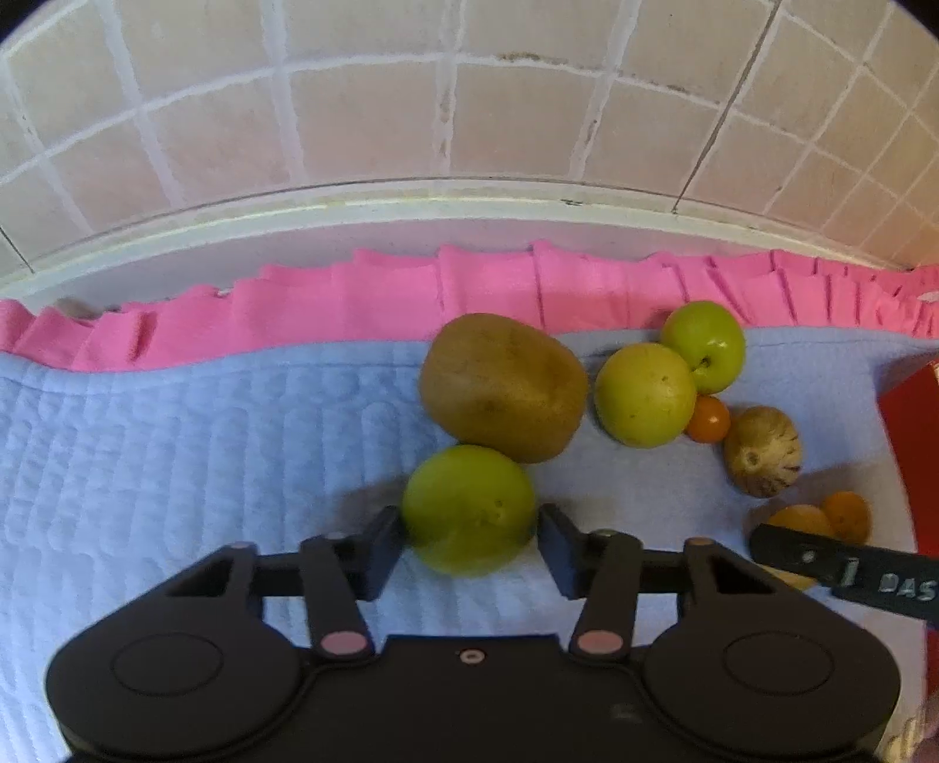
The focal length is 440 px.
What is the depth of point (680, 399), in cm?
16.7
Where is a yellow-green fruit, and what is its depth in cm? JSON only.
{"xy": [468, 507], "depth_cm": 13.3}
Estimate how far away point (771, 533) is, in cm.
15.1
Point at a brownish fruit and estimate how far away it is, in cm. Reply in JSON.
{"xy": [500, 382], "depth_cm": 15.3}
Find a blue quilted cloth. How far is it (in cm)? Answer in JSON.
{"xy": [128, 475], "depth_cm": 13.6}
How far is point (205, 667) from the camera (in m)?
0.048
